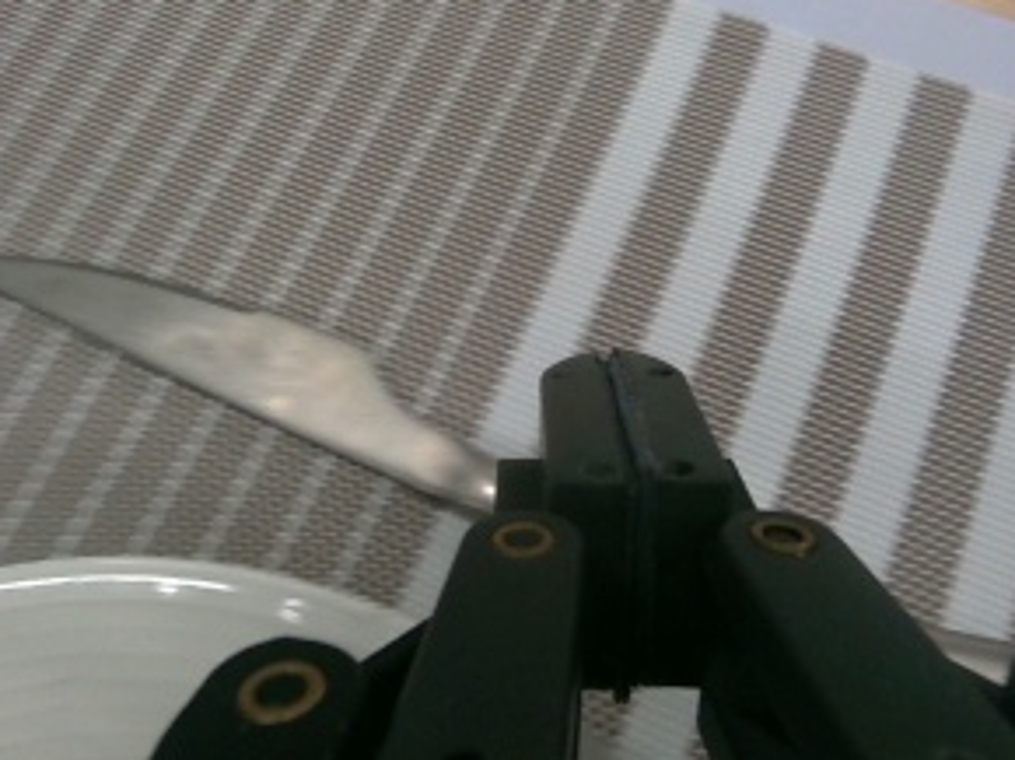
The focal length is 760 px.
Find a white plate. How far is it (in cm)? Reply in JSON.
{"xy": [19, 649], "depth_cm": 10.6}
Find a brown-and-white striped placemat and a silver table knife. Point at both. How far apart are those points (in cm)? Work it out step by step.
Brown-and-white striped placemat: pixel (915, 215), depth ~ 15.6 cm
Silver table knife: pixel (250, 358), depth ~ 15.3 cm
Gap in the image plane ~ 13.9 cm
Depth gap = 15.6 - 15.3 = 0.3 cm
Distance = sqrt(gap in the image plane**2 + depth gap**2) = sqrt(13.9**2 + 0.3**2) = 13.9 cm
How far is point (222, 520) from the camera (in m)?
0.144
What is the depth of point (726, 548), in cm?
7.1
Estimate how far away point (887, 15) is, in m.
0.170
